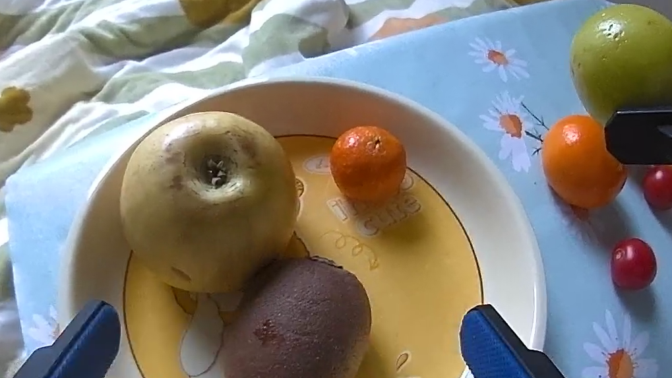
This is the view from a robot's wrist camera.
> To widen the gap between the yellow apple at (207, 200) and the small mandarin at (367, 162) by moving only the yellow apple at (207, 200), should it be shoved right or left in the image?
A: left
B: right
A: left
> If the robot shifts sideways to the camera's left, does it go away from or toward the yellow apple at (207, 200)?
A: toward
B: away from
A: toward
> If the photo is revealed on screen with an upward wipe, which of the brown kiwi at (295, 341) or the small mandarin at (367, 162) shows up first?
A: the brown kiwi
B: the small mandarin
A: the brown kiwi
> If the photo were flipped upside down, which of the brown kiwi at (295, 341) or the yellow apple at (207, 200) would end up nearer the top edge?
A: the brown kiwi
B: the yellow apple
A: the brown kiwi
